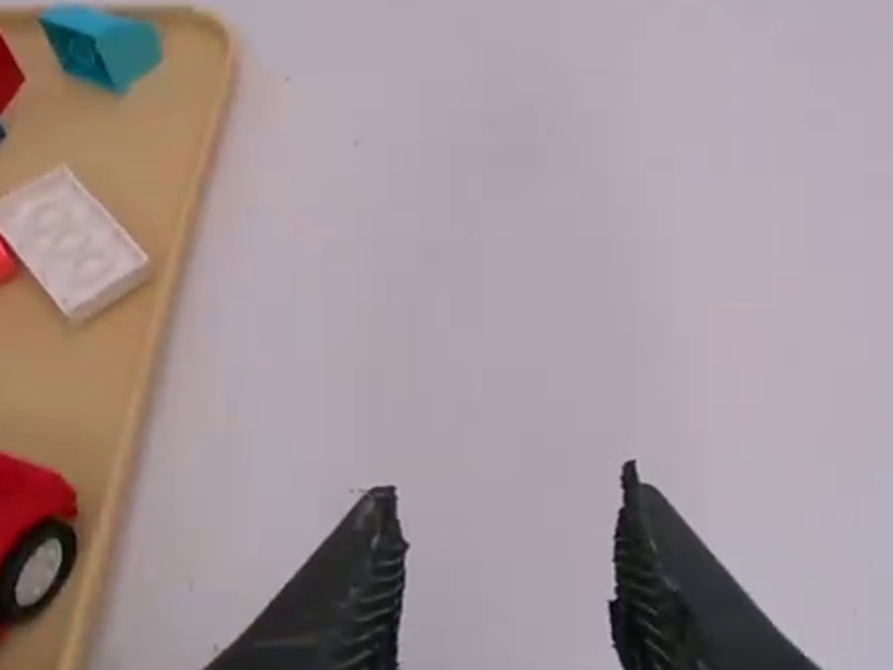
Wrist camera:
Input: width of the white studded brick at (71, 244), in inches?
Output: The white studded brick at (71, 244) has a width of 1.3 in.
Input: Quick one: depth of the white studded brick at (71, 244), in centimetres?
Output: From the viewpoint of this photo, the white studded brick at (71, 244) is 27.7 cm away.
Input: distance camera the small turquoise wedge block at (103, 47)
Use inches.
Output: The distance between the lens and the small turquoise wedge block at (103, 47) is 13.0 in.
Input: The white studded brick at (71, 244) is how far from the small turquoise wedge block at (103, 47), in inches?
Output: The distance of the small turquoise wedge block at (103, 47) from the white studded brick at (71, 244) is about 3.9 in.
